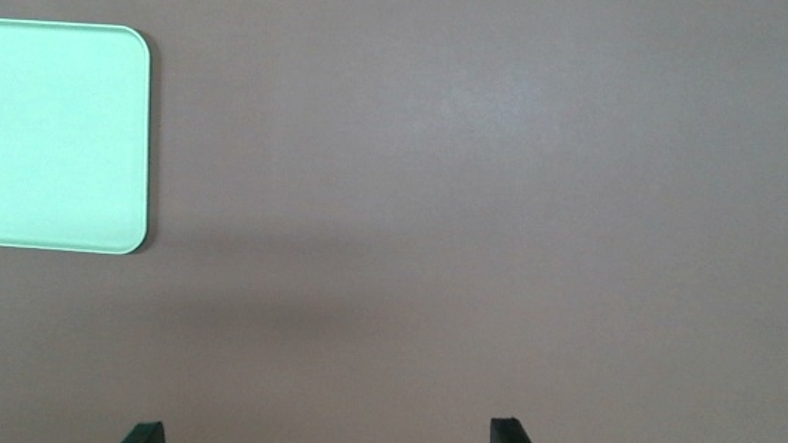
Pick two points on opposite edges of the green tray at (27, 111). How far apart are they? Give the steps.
True span ≈ 26.4 cm
Edge pixels: (22, 246), (29, 22)
Span in pixels = √((29 − 22)² + (246 − 22)²) = 224 px
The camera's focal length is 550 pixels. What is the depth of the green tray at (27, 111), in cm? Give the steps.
Distance = focal length × true span ÷ span in pixels = 550 × 26.4 ÷ 224 = 64.8 cm
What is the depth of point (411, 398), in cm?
67.5
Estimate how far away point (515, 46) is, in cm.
62.0
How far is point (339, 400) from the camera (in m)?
0.679
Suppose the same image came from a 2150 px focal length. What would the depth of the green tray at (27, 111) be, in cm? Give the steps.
Distance = focal length × true span ÷ span in pixels = 2150 × 26.4 ÷ 224 = 253.4 cm
